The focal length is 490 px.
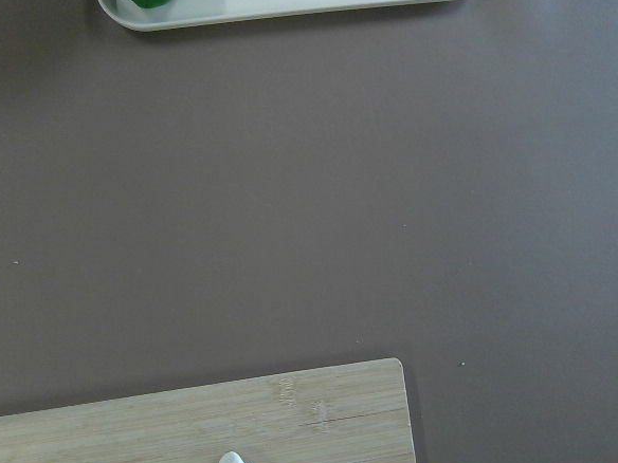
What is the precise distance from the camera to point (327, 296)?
0.37m

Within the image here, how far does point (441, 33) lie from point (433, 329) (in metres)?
0.24

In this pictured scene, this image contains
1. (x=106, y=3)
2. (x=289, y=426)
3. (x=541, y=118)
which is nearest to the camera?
(x=289, y=426)

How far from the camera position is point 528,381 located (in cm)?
37.3

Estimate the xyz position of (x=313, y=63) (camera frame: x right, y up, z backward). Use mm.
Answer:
(4, 132, -385)

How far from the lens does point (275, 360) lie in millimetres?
358

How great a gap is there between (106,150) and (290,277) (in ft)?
0.54

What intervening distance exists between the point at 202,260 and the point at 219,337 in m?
0.06

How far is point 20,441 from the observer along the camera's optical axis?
321 mm

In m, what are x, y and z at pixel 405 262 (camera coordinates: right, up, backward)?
(0.074, -0.024, -0.375)

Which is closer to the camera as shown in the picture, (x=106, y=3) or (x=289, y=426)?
(x=289, y=426)

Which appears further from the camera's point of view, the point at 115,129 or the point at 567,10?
the point at 567,10

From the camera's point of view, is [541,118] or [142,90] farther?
[541,118]

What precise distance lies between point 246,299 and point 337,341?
0.07 meters

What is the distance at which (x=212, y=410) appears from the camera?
33.6 centimetres

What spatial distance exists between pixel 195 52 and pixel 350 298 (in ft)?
0.73

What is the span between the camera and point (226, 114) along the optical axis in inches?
14.72

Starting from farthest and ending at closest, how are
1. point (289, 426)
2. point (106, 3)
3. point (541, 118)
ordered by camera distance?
1. point (541, 118)
2. point (106, 3)
3. point (289, 426)

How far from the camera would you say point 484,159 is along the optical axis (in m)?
0.39

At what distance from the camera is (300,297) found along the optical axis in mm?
365

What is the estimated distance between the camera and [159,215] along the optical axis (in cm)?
36.1

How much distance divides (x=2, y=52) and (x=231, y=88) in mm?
169

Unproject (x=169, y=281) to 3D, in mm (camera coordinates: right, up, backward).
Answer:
(-100, -36, -357)
